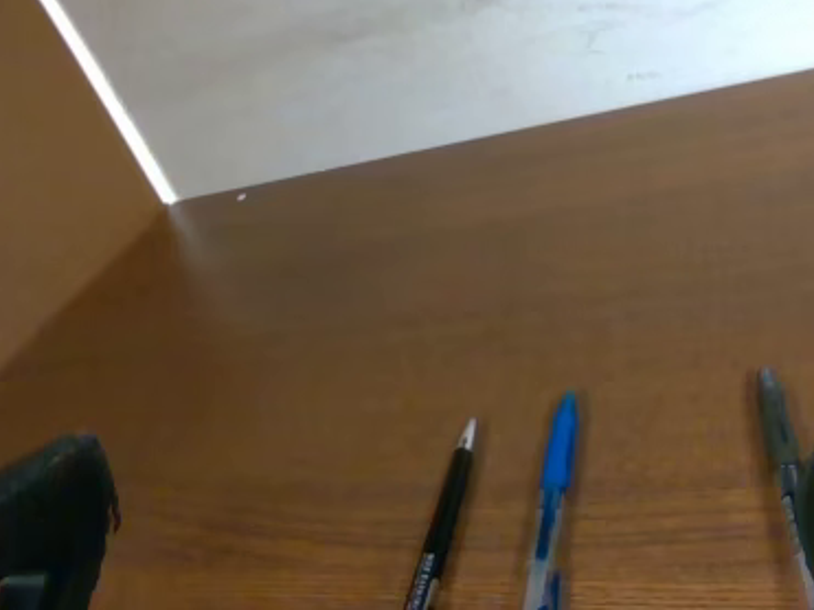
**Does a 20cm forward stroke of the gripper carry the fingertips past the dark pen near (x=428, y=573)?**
yes

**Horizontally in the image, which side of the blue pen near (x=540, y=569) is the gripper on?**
left

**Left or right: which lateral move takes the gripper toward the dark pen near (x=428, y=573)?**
left

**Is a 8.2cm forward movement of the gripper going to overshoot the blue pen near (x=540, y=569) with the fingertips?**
no

